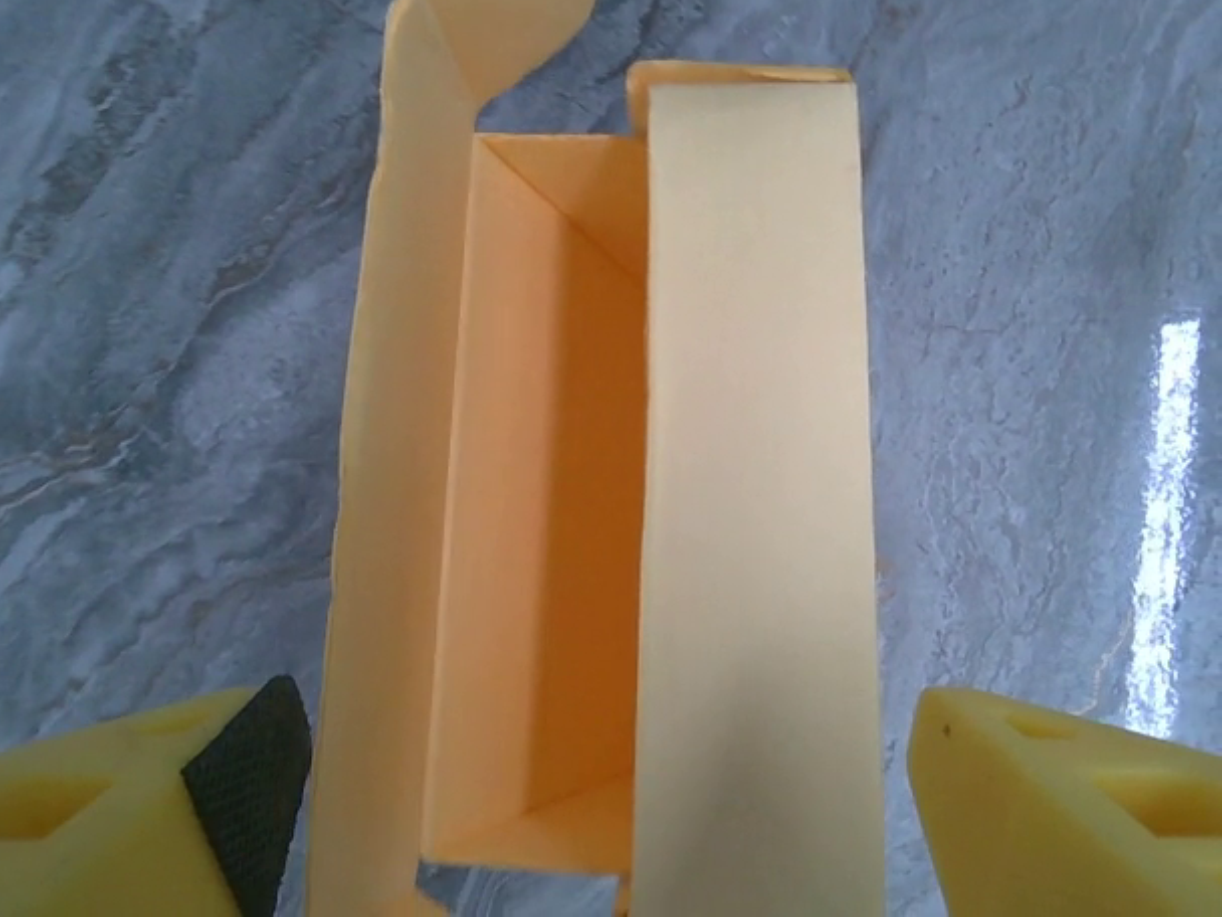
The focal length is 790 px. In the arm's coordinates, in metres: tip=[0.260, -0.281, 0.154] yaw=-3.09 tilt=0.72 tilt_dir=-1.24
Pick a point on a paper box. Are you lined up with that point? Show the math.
Paper box: at (585, 314)
Going straight down, the gripper lands at: (646, 707)
Gap right in the image: about -0.023 m
Gap up in the image: about 0.086 m
Image right, in the arm's axes = (cos(yaw), sin(yaw)) = (cos(-3.09), sin(-3.09)) = (-0.999, -0.052)
Image up, in the arm's axes = (-sin(yaw), cos(yaw)) = (0.052, -0.999)
Move = gap right * image right + gap up * image up = -0.023 * (-0.999, -0.052) + 0.086 * (0.052, -0.999) = (0.027, -0.085) m
Goal = tip + move = (0.260, -0.281) + (0.027, -0.085) = (0.287, -0.366) m
Length of the move = sqrt(0.027^2 + (-0.085)^2) = 0.089 m
Lined up (within 0.02 m)? 0.089 >= 0.02, so no
